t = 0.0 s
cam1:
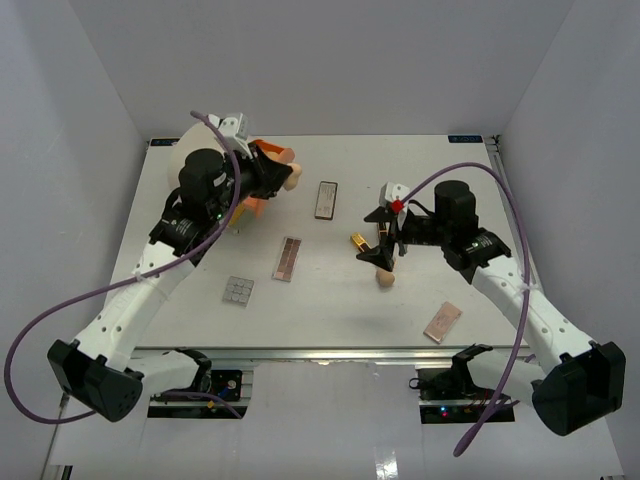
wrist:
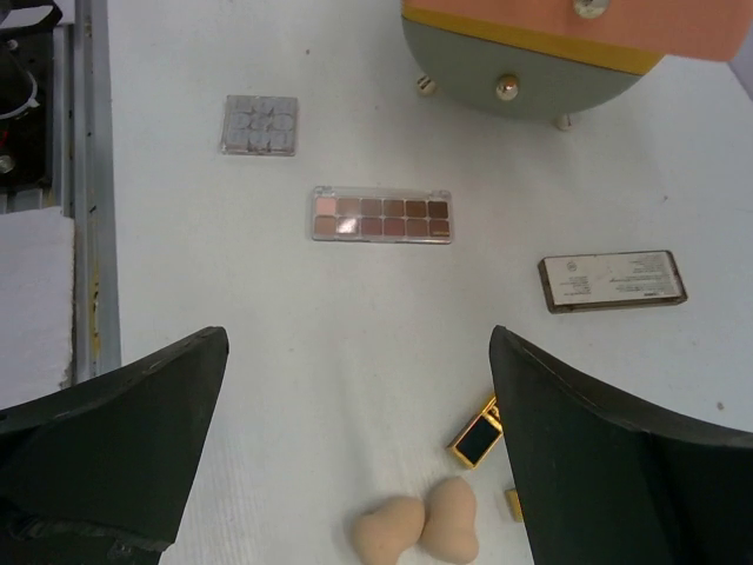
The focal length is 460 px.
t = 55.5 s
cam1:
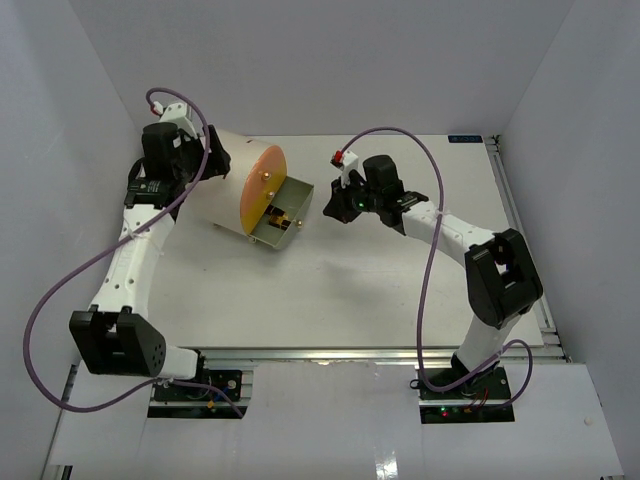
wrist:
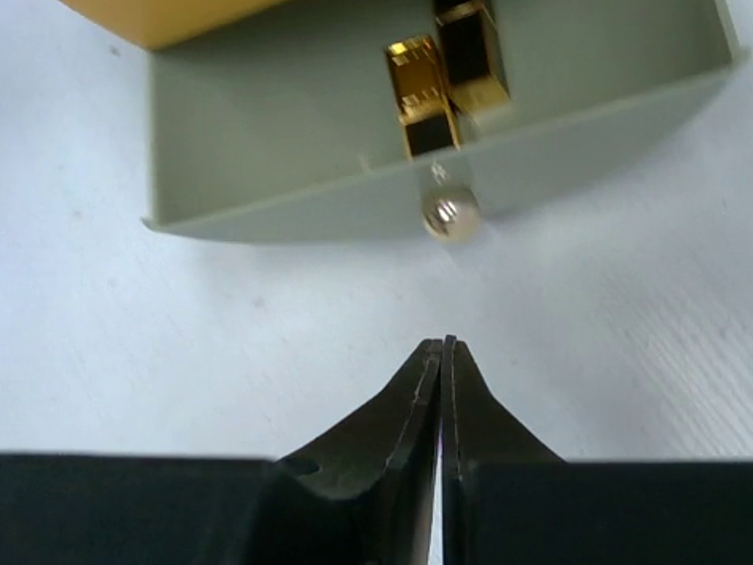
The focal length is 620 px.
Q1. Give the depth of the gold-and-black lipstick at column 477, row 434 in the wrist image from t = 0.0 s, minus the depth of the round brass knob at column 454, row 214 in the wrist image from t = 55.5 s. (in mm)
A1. 103 mm

